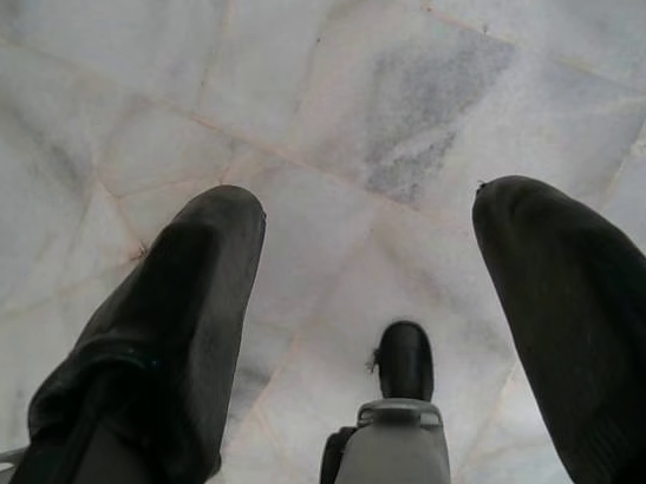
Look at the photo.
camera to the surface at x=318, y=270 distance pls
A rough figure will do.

The depth is 67 centimeters.

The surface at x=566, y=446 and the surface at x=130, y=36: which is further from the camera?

The surface at x=130, y=36.

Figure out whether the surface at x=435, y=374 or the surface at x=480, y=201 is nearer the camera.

The surface at x=480, y=201.

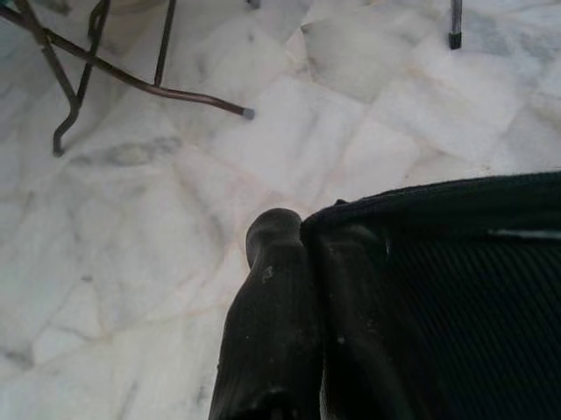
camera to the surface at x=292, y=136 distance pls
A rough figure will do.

The depth is 85 centimeters.

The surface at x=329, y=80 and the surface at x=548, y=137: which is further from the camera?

The surface at x=329, y=80.

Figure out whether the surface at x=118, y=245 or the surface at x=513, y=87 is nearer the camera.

The surface at x=513, y=87.

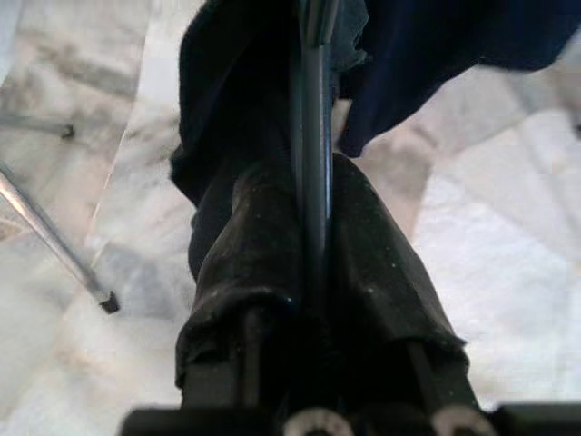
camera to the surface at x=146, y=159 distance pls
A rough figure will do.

The depth is 78 centimeters.

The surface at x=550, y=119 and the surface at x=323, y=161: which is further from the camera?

The surface at x=550, y=119.

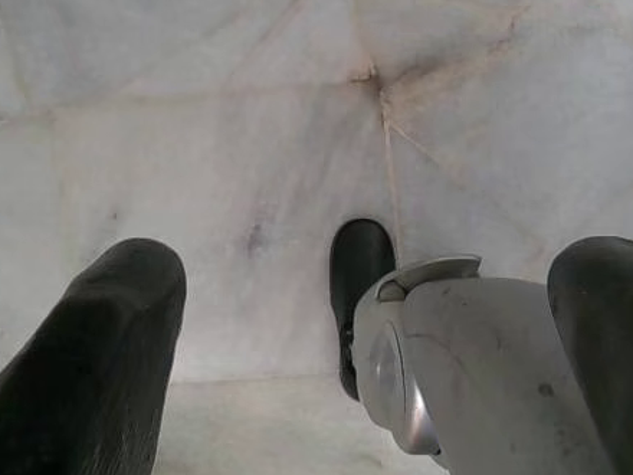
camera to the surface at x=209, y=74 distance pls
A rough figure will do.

The depth is 63 centimeters.

